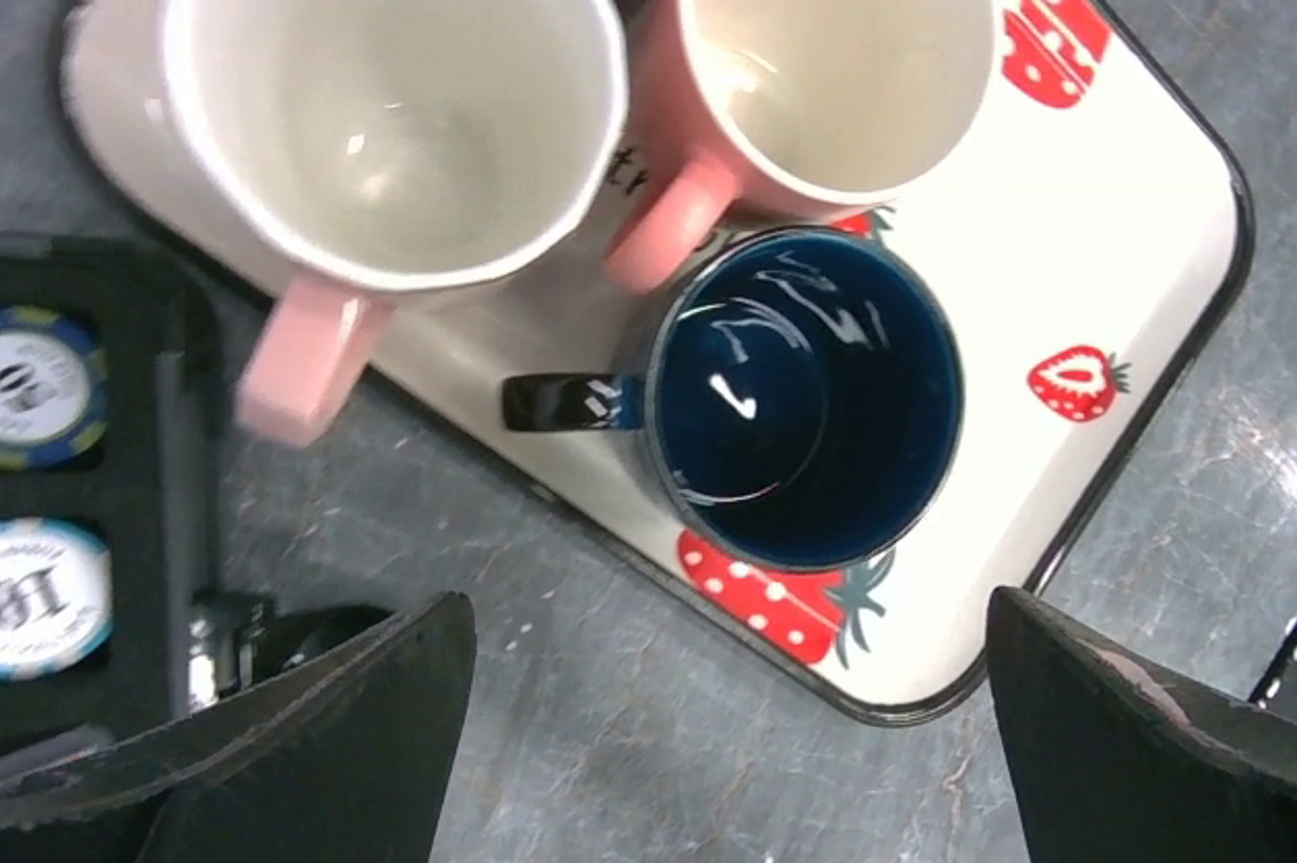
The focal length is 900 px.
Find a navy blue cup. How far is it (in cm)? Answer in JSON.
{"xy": [785, 391], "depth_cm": 30.7}
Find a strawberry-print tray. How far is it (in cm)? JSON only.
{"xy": [1072, 232], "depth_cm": 34.6}
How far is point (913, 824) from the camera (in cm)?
36.0
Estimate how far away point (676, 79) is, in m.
0.20
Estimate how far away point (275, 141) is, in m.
0.21
